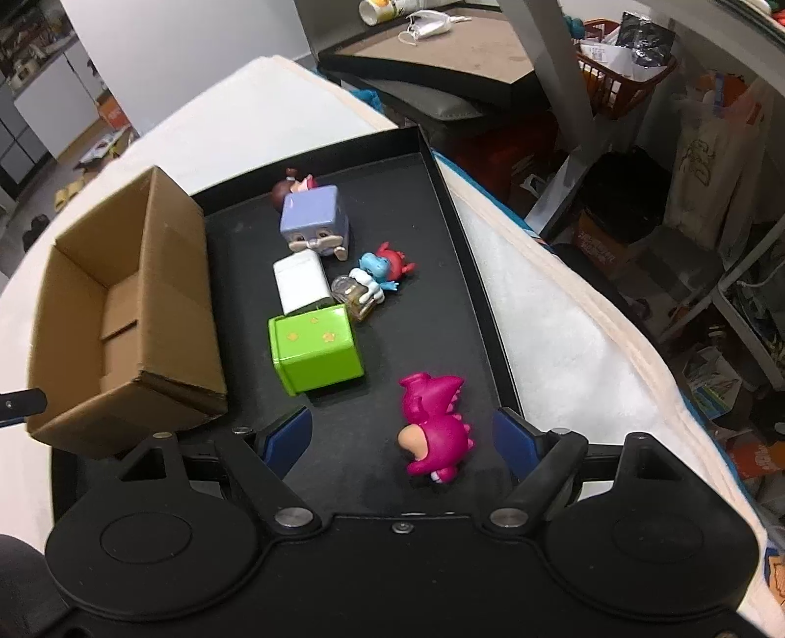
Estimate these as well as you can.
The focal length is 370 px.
Prompt: For a viewer looking at a mirror reflection of this photo, which item sits on the right-hand side, the mask or the white block at 301,284?
Response: the white block

Prompt: To switch this shot from landscape to portrait, suppose you rotate it a quarter turn to the left, counterclockwise. Would the white block at 301,284 then sit below or above the mask?
Response: below

Prompt: If the wrist turned the camera away from the empty open cardboard box at 122,314, would it be turning right or left?
Response: right

Prompt: In a left-to-right scan of the image, is the empty open cardboard box at 122,314 met before or after the midpoint?
Response: before

Prompt: Picture a shutter sliding down over the image from the top. Which gets covered first: the mask or the magenta dinosaur?
Response: the mask

Prompt: Tap the magenta dinosaur on its right side, camera view. Does the magenta dinosaur end up closer or farther, relative to the green cube at 314,346?
Response: closer

